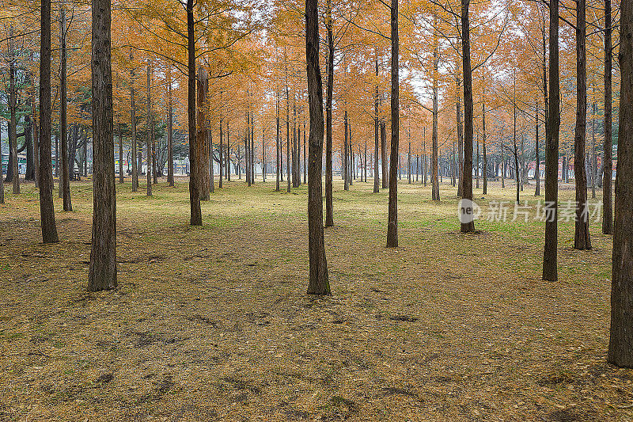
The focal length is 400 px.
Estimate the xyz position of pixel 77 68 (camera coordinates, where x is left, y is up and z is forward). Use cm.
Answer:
(1212, 723, 2048)

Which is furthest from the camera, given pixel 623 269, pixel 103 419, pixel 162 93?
pixel 162 93

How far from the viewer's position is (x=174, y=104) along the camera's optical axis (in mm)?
26297

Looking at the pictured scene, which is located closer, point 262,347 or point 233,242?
point 262,347

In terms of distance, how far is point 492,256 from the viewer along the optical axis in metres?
8.50

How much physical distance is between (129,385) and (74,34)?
18.5 m

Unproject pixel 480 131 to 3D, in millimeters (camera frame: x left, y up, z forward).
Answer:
(-10516, 5118, 25828)

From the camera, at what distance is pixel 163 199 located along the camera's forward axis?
20.0m

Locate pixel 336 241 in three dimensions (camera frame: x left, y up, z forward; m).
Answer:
(-0.50, -0.76, 9.98)

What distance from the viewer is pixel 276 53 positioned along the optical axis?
2334 cm

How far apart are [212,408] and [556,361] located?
118 inches

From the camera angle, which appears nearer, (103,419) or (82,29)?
(103,419)

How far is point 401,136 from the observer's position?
40.9 metres

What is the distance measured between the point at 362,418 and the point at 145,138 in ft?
107

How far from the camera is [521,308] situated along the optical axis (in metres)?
5.25

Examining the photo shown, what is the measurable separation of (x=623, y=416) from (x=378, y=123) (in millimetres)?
22238

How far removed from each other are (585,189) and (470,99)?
3.53m

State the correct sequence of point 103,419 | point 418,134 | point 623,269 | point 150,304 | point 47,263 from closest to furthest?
point 103,419
point 623,269
point 150,304
point 47,263
point 418,134

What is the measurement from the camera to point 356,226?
12.5m

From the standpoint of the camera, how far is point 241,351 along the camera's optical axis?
394 centimetres

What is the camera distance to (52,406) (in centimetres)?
295

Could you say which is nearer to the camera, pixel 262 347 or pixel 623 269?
pixel 623 269

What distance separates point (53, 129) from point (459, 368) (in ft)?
110
